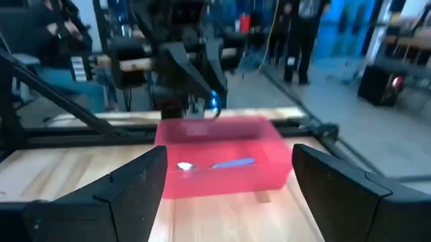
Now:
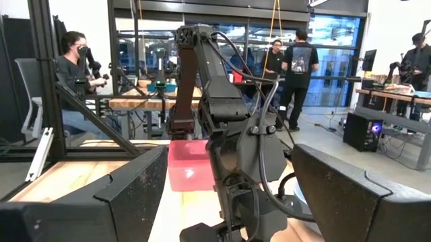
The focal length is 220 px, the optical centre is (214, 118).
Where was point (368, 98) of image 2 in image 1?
[392, 48]
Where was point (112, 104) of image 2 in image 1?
[102, 63]
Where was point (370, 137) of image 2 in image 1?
[388, 91]
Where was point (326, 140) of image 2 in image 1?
[339, 94]
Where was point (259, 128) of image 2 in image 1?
moved
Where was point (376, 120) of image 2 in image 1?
[397, 73]
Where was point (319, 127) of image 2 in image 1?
[332, 80]
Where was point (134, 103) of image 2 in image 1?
hidden
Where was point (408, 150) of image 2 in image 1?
[430, 105]
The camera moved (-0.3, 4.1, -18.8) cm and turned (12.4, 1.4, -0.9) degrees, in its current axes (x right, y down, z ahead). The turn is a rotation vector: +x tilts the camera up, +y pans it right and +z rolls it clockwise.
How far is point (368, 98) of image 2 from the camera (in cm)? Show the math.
In image 1: (392, 48)
Lens distortion: small
Corrected for the turn = (392, 48) rotated by (-12.4, -1.4, 0.9) degrees = (377, 101)
Disparity in x = 377 - 368 = 9 px, too small to triangulate
Depth by eye ~ 341.3 cm
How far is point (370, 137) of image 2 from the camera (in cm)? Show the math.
In image 1: (388, 91)
Lens distortion: small
Corrected for the turn = (388, 91) rotated by (-12.4, -1.4, 0.9) degrees = (379, 142)
Disparity in x = 379 - 370 = 9 px, too small to triangulate
Depth by eye ~ 306.7 cm
